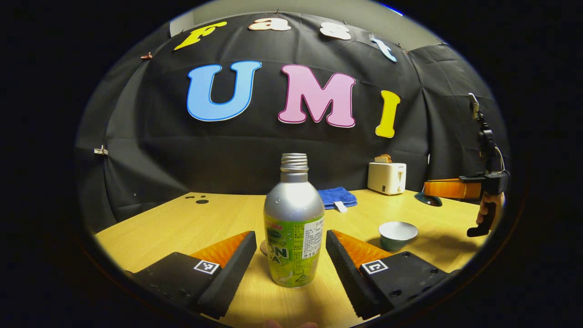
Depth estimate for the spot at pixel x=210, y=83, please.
0.457 m

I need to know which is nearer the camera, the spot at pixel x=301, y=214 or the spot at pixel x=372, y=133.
the spot at pixel x=301, y=214

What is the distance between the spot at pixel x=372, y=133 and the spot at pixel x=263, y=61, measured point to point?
0.645 m

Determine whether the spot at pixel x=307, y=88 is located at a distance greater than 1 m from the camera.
no

